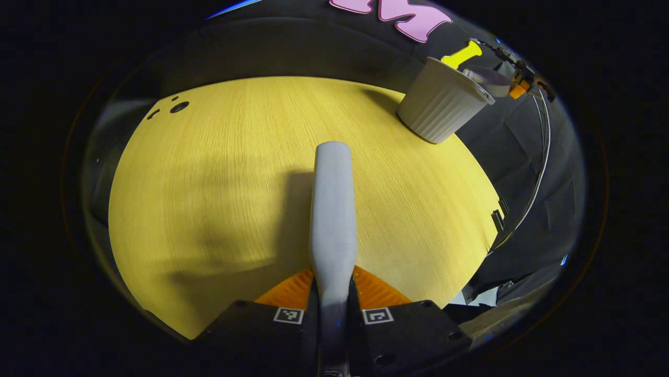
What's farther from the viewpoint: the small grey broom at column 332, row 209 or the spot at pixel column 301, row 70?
the spot at pixel column 301, row 70
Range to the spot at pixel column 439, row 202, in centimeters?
about 27.3 centimeters
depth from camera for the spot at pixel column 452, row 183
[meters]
about 0.320 meters
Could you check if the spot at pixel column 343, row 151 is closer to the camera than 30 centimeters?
yes
